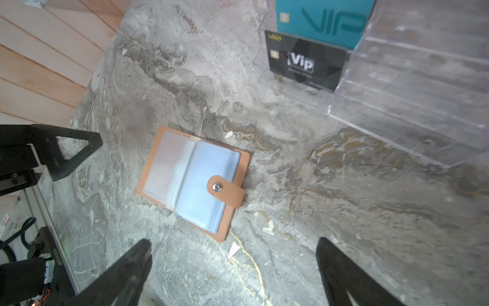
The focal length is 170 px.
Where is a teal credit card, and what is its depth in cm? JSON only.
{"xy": [331, 21], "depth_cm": 15.2}
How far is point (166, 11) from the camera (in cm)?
38.4
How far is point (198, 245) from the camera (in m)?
0.22
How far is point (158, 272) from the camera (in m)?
0.23
